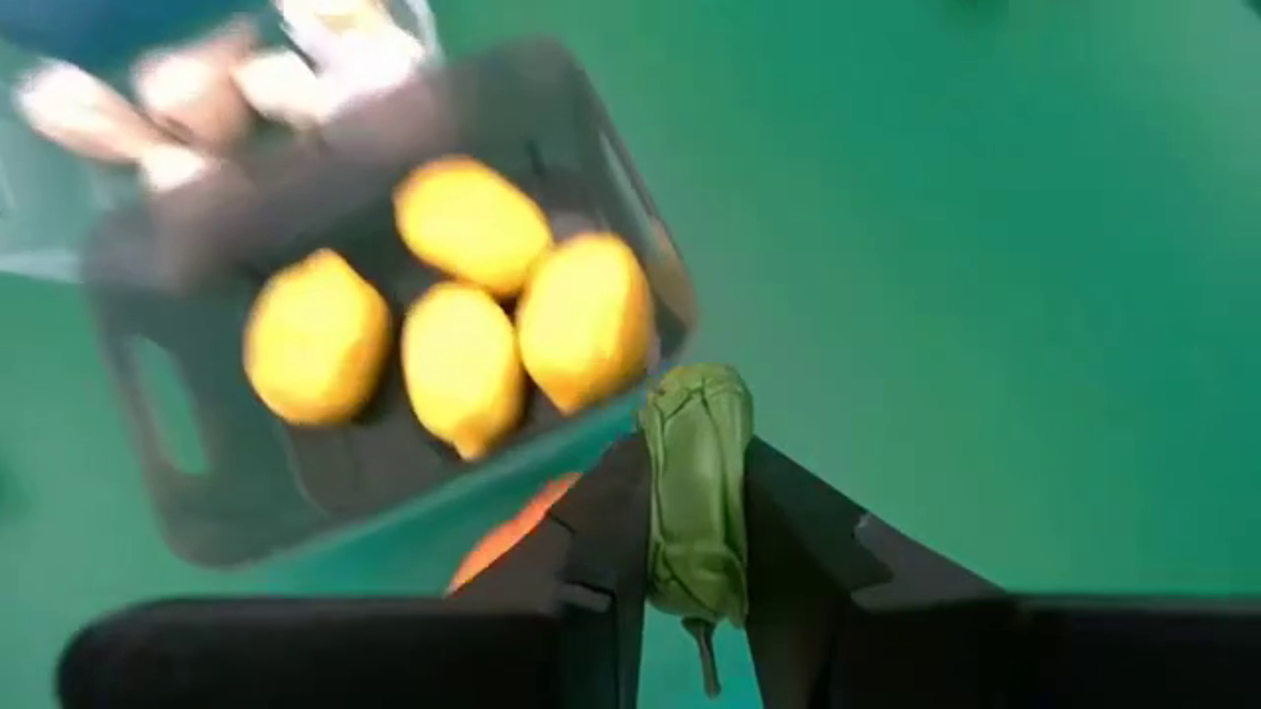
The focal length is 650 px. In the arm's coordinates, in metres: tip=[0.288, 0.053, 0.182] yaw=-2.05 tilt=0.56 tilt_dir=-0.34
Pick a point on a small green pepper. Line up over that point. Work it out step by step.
Small green pepper: at (694, 495)
Spot straight below the gripper: (691, 466)
Offset right in the picture ≈ 0.000 m
Offset up in the picture ≈ -0.004 m
Picture right, in the arm's axes = (cos(yaw), sin(yaw)) = (cos(-2.05), sin(-2.05)) = (-0.461, -0.887)
Picture up, in the arm's axes = (-sin(yaw), cos(yaw)) = (0.887, -0.461)
Move = offset right × picture right + offset up × picture up = 0.000 × (-0.461, -0.887) + (-0.004) × (0.887, -0.461) = (-0.004, 0.002) m
Goal = tip + move = (0.288, 0.053) + (-0.004, 0.002) = (0.284, 0.055) m
Distance to move = √((-0.004)² + 0.002²) = 0.004 m
Lined up before moving (within 0.02 m)? 0.004 < 0.02, so yes
